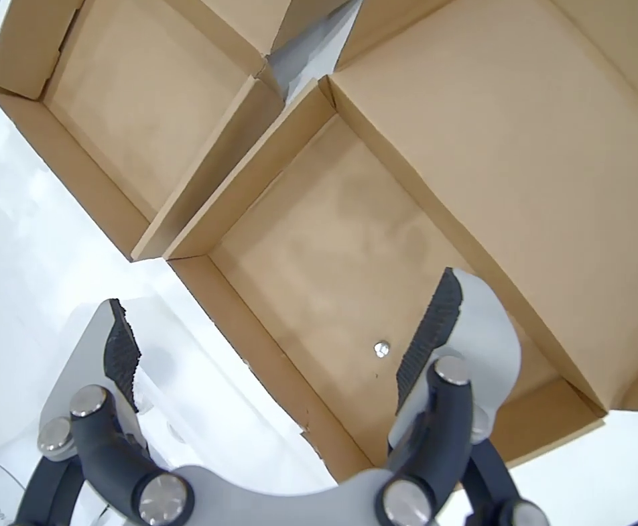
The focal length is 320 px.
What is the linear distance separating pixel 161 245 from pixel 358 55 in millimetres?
246

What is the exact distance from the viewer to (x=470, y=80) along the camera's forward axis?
244mm

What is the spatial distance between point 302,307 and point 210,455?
26.2cm

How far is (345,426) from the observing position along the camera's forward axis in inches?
13.46

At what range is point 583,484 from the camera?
11.13 inches

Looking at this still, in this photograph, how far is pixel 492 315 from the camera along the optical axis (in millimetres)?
97

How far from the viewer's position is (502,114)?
242 mm

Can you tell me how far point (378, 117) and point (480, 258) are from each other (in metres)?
0.128

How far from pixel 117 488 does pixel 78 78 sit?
497 millimetres

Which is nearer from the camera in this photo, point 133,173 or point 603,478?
point 603,478

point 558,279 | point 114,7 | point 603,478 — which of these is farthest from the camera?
point 114,7

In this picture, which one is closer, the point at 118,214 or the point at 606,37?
the point at 606,37

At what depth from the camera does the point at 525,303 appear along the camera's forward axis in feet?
0.743

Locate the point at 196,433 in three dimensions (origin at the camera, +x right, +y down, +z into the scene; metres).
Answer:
(-0.169, 0.232, 0.412)

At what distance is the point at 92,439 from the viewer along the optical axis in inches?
2.50

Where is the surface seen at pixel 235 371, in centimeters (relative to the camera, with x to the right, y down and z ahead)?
(-10.4, 13.1, 37.7)

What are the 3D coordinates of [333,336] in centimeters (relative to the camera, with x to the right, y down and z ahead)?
(1.2, 7.5, 33.2)

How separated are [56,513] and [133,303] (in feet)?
1.304

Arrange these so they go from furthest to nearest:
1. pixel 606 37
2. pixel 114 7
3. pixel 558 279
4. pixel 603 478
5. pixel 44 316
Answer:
pixel 44 316, pixel 114 7, pixel 603 478, pixel 606 37, pixel 558 279

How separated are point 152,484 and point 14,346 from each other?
2210 millimetres

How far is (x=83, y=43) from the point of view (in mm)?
368

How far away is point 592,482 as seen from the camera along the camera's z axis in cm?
28.0

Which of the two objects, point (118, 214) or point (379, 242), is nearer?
point (379, 242)
